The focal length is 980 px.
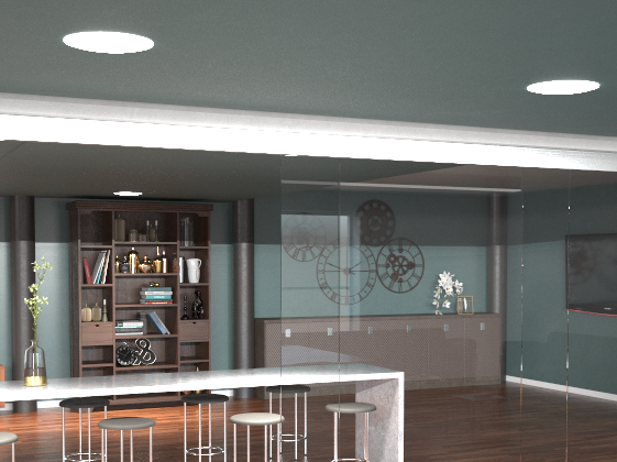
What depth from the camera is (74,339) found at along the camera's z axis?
30.7ft

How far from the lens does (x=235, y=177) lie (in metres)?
7.17

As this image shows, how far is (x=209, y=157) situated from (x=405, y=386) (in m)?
2.08

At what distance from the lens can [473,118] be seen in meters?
4.18

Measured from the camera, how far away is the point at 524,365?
15.4 ft

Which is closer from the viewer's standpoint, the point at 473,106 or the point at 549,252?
the point at 473,106

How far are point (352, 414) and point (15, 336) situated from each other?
5672mm

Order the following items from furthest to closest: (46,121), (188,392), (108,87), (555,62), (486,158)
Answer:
(188,392) → (486,158) → (46,121) → (108,87) → (555,62)

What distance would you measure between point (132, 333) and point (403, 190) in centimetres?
553

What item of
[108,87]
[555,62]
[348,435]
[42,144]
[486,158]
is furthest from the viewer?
[42,144]

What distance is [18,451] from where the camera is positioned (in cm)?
723

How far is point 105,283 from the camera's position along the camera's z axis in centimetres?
952

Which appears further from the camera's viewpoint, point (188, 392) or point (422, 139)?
point (188, 392)

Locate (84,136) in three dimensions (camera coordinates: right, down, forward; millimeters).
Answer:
(-863, -359, 3809)

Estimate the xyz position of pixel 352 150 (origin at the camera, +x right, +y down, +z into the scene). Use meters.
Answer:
(0.19, -0.35, 4.30)

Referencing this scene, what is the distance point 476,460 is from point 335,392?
0.83 meters

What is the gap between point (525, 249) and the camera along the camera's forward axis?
470 cm

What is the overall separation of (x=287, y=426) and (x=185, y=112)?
1388mm

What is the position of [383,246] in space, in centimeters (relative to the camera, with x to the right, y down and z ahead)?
(34, 7, 437)

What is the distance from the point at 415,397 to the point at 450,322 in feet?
1.27

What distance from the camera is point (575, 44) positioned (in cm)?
277

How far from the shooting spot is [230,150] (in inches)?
160

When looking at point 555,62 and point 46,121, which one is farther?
point 46,121
